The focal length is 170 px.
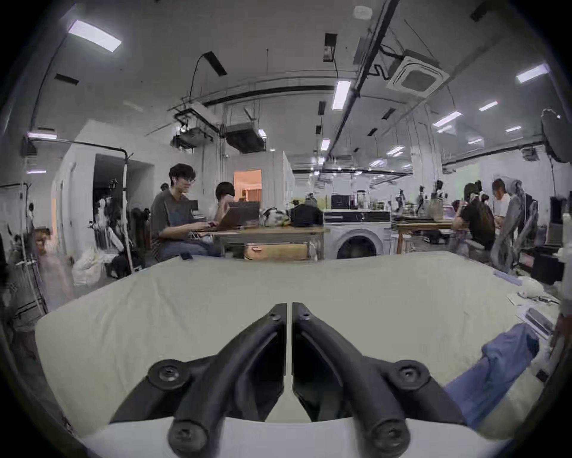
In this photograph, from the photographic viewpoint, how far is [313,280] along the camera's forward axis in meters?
0.703

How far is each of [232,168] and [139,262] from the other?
5.009m

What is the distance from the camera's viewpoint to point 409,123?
15.286 feet

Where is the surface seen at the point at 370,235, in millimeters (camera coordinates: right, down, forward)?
(682, 45, 1265)

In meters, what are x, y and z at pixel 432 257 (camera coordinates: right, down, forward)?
(0.951, 0.179, 0.826)

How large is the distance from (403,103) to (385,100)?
803 millimetres

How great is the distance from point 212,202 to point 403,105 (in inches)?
338.79

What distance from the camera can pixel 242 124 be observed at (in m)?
4.423

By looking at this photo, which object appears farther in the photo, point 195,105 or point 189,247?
point 195,105

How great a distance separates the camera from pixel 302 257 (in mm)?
1506

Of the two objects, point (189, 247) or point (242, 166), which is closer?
point (189, 247)

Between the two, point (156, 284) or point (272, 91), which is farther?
point (272, 91)

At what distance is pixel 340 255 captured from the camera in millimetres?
1337

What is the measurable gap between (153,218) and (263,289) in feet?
3.907

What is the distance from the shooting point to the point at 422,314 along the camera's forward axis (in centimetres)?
35.0

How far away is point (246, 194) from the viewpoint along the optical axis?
6.532 metres

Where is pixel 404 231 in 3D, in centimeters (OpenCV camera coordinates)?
(101.9, 1.9, 123.9)

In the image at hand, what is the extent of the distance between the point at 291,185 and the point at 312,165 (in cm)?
158.2

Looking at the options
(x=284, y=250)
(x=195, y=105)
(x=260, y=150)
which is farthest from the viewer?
(x=260, y=150)

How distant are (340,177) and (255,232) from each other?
7733 millimetres

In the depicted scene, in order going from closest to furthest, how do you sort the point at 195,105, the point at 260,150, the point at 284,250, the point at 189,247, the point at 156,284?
the point at 156,284 → the point at 189,247 → the point at 284,250 → the point at 195,105 → the point at 260,150

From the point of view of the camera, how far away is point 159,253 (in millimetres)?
1160

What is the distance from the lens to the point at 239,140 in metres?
4.901
